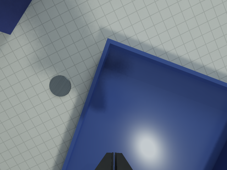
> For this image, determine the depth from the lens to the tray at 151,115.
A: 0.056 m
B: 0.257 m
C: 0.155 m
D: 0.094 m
C
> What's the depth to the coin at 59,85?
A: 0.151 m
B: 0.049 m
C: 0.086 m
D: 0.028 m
A
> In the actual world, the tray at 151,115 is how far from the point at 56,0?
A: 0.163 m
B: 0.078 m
A
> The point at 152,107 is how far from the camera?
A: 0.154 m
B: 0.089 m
A
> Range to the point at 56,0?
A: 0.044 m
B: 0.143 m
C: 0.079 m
B
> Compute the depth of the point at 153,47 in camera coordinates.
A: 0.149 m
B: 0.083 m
A
